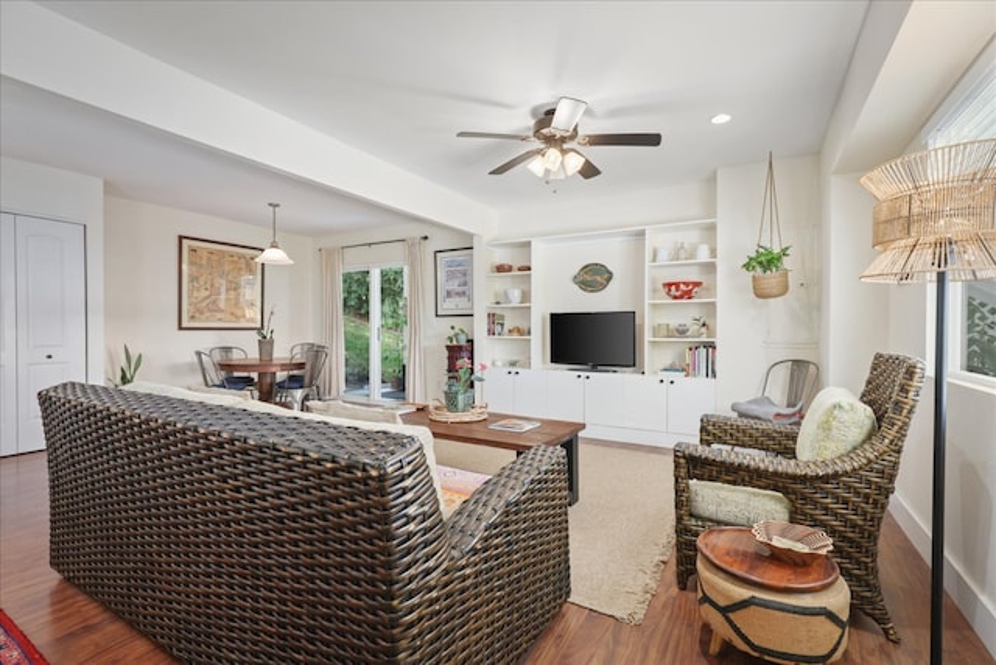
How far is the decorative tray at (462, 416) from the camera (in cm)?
323.6
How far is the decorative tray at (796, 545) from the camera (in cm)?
151.6
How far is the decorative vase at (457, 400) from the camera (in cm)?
328.0
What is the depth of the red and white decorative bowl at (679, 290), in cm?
451.6
